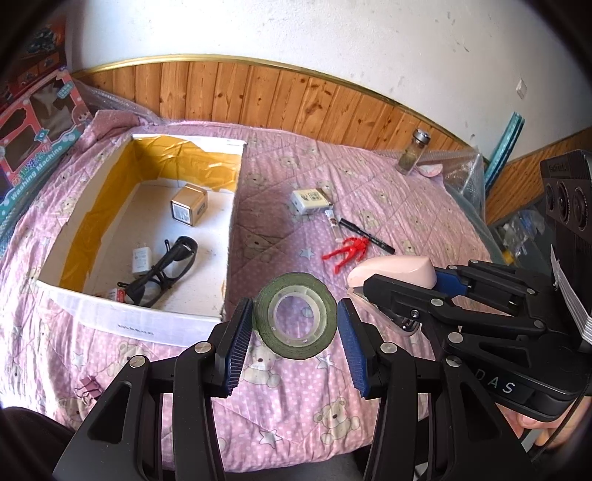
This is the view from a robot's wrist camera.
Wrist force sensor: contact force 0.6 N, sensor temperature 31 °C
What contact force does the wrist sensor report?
The wrist sensor reports a contact force of 0.6 N.
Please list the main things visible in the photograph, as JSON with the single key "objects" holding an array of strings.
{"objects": ["roll of green tape", "open white box", "small cardboard carton", "dark glasses", "red object", "black pen-like object", "glass jar", "quilt", "black gripper"]}
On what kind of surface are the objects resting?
The objects are resting on a pink quilt patterned with bears and stars.
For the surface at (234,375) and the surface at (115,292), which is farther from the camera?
The surface at (115,292)
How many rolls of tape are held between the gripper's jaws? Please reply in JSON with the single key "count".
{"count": 1}
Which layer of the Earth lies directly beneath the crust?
The mantle lies directly beneath the Earth's crust.
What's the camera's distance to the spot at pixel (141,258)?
About 280 millimeters
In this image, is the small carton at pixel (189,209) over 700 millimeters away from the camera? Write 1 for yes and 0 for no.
0
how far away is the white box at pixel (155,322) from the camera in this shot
About 174 millimeters
